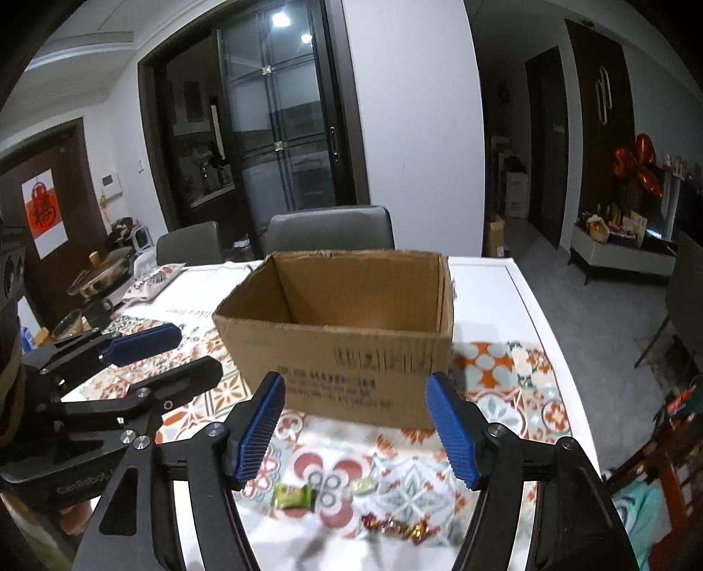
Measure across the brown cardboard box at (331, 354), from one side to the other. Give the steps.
True size ~ 20.4 cm
Edge pixels: (328, 416), (337, 251)
Size in the image = sqrt((337 - 328)**2 + (416 - 251)**2) = 165 px
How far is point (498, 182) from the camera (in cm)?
292.6
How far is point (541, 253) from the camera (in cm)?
211.5
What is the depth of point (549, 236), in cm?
232.0
